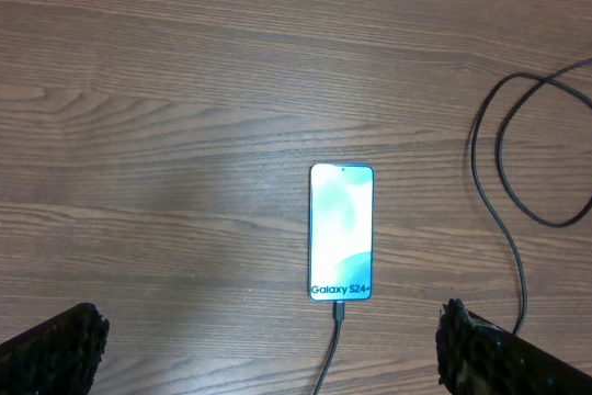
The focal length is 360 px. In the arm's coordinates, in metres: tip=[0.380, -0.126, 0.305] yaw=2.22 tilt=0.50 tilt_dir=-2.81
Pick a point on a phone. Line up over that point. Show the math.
Phone: at (342, 182)
Where the gripper would land: (228, 232)
Gap right in the image ~ 0.131 m
Gap up in the image ~ 0.058 m
Image right, in the arm's axes = (cos(yaw), sin(yaw)) = (cos(2.22), sin(2.22)) = (-0.605, 0.797)
Image up, in the arm's axes = (-sin(yaw), cos(yaw)) = (-0.797, -0.605)
Move = gap right * image right + gap up * image up = 0.131 * (-0.605, 0.797) + 0.058 * (-0.797, -0.605) = (-0.125, 0.069) m
Target = tip + move = (0.380, -0.126) + (-0.125, 0.069) = (0.255, -0.057) m
Distance to move = sqrt((-0.125)**2 + 0.069**2) = 0.143 m
Already lined up (within 0.02 m)? 0.143 >= 0.02, so no
